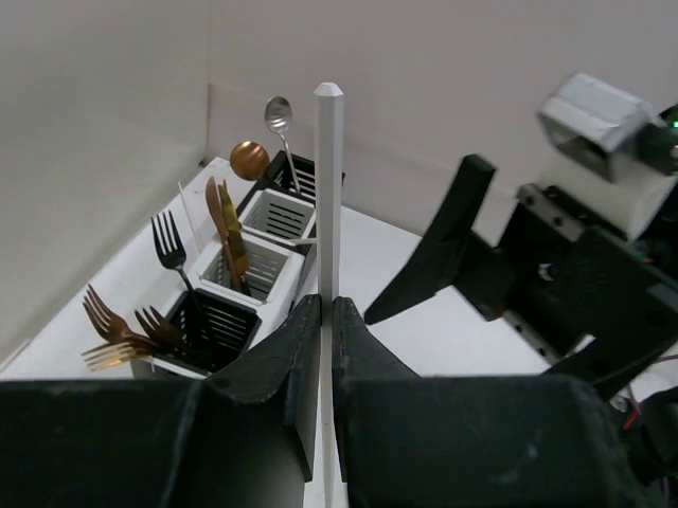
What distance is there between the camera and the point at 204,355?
1.428 ft

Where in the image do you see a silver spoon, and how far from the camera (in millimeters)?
(279, 111), 590 millimeters

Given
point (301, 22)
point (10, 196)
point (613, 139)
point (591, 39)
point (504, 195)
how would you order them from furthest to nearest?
1. point (504, 195)
2. point (301, 22)
3. point (591, 39)
4. point (10, 196)
5. point (613, 139)

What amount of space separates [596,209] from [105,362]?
355mm

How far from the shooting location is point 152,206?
25.99 inches

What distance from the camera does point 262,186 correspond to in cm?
55.3

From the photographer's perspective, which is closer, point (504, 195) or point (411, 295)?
point (411, 295)

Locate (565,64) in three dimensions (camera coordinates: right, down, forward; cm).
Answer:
(29.3, -25.7, 53.8)

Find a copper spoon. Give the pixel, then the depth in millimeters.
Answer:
(250, 160), 522 millimeters

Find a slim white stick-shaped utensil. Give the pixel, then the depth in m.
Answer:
(328, 202), 0.117 m

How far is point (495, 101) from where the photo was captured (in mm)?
591

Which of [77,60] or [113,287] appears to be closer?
[77,60]

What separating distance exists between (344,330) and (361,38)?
0.58 metres

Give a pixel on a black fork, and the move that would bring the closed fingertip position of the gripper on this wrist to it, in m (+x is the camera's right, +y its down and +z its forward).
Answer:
[165,242], offset (-0.164, -0.033, 0.248)

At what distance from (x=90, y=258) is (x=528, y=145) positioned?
2.114 feet

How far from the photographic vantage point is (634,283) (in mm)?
184

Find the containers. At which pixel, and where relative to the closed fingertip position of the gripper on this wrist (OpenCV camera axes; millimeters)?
[250,276], offset (-107, 5, 364)

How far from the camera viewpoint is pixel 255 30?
61.2 centimetres

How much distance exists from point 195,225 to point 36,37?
33.3 cm

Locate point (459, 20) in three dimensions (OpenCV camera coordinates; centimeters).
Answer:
(15.3, -31.3, 53.6)

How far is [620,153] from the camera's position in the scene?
178 millimetres

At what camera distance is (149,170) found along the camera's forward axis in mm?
615
